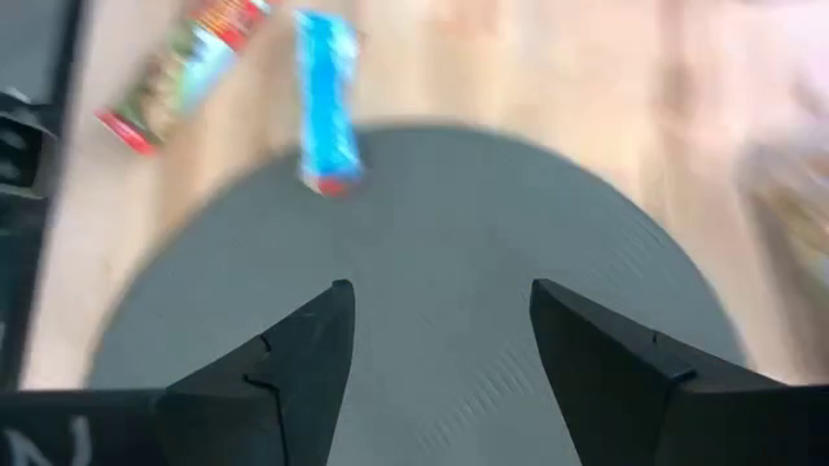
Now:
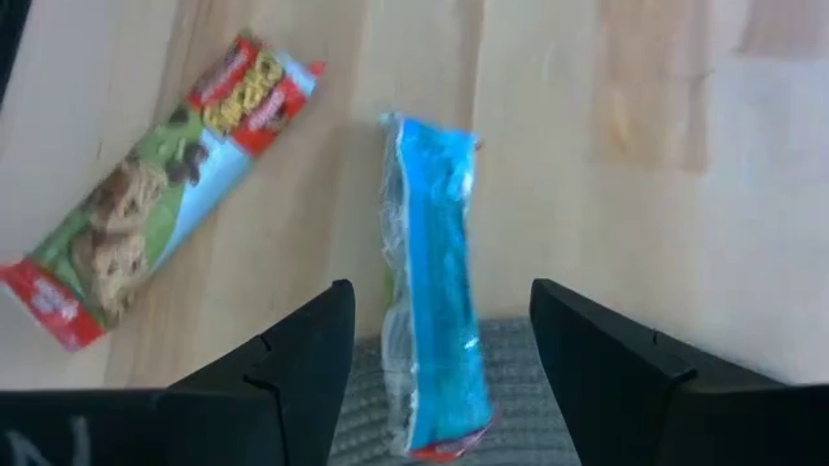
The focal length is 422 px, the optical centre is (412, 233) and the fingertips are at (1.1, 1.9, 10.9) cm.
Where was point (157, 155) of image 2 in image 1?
[177, 48]
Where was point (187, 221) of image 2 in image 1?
[201, 88]
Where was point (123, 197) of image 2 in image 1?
[161, 72]
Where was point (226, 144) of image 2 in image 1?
[217, 39]
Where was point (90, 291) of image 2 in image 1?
[145, 124]
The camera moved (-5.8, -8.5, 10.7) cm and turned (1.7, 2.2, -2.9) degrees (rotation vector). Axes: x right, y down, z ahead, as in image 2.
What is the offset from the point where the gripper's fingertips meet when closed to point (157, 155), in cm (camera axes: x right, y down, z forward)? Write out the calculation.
In image 1: (177, 48)
Lens distortion: small
Without the rotation = (177, 48) rotated by (-1.7, -2.2, 2.9) degrees = (168, 47)
Shift in y = 47 - 155 = -108 px
Pixels from centre = 47 - 233 = -186 px
Depth = (focal length * move down - pixels from centre * move ahead) / shift = (422 * (-8.5) - (-186) * 10.7) / (-108) = (-3587 - (-1990.2)) / (-108) = -1596.8 / (-108) = 14.8 cm
Right of the camera: about -9.1 cm
Down from the camera: about -2.8 cm
From the fingertips = (right, down, depth) - fingertips = (-9.1, -2.8, 14.8) - (1.1, 1.9, 10.9) = (-10.2, -4.7, 3.9) cm
Between the fingers? no
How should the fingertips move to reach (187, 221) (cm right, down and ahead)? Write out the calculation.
In image 1: (201, 88)
Lens distortion: small
Without the rotation = (201, 88) rotated by (-1.7, -2.2, 2.9) degrees = (190, 88)
Shift in y = 88 - 221 = -133 px
Pixels from centre = 88 - 233 = -145 px
Depth = (focal length * move down - pixels from centre * move ahead) / shift = (422 * (-8.5) - (-145) * 10.7) / (-133) = (-3587 - (-1551.5)) / (-133) = -2035.5 / (-133) = 15.3 cm
Right of the camera = (x - centre x) * depth / focal length = (187 - 412) * 15.3 / 422 = -8.2 cm
Down from the camera = (y - centre y) * depth / focal length = (221 - 233) * 15.3 / 422 = -0.4 cm
From the fingertips = (right, down, depth) - fingertips = (-8.2, -0.4, 15.3) - (1.1, 1.9, 10.9) = (-9.3, -2.3, 4.4) cm
Between the fingers? no
